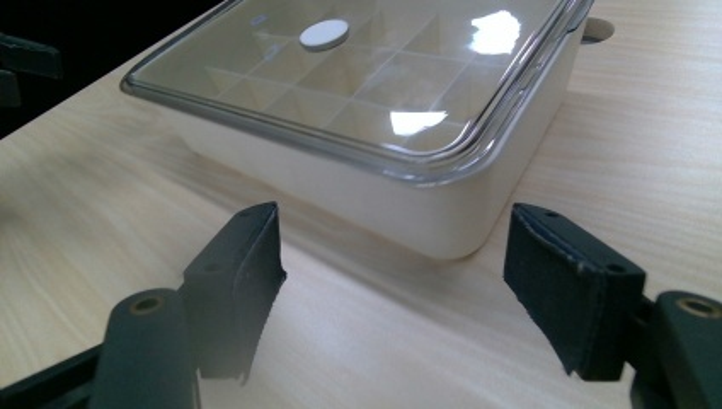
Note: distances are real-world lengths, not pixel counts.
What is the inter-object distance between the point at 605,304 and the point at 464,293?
134mm

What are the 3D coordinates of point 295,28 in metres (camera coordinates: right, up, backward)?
(-0.067, 0.181, -0.381)

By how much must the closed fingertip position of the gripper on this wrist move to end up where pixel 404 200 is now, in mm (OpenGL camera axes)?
(12, 8, -63)

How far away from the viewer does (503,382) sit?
0.166 m

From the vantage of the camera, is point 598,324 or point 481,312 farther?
point 481,312

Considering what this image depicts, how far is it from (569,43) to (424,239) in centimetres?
13.5

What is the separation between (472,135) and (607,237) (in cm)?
11.0

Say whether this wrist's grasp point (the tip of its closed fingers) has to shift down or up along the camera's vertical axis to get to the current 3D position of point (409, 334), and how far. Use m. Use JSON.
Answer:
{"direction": "down", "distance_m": 0.060}

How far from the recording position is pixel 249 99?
1.034ft

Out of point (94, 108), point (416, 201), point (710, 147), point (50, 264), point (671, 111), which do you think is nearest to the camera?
point (416, 201)

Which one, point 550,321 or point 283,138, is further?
point 283,138

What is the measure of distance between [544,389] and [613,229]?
99 mm

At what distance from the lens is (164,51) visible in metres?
0.304

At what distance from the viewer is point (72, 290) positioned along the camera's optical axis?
0.261 m

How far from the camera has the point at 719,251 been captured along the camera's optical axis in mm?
183

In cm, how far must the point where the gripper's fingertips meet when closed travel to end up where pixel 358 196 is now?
9.0

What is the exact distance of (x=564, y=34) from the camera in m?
0.191

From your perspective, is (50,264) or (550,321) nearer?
(550,321)

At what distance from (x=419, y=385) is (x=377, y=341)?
0.030 meters

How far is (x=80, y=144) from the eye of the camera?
1.314 ft

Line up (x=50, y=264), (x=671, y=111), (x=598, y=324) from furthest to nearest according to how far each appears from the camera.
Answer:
1. (x=50, y=264)
2. (x=671, y=111)
3. (x=598, y=324)

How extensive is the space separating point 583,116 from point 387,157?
0.613ft

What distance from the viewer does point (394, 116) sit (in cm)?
23.4

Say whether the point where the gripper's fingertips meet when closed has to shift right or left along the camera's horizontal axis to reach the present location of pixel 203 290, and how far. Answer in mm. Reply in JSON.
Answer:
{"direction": "left", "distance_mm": 38}

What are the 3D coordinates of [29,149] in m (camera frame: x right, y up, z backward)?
(-0.379, 0.063, -0.422)

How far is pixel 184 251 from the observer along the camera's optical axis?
26.1 cm

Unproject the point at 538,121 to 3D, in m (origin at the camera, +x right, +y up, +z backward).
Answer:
(0.106, 0.049, -0.219)
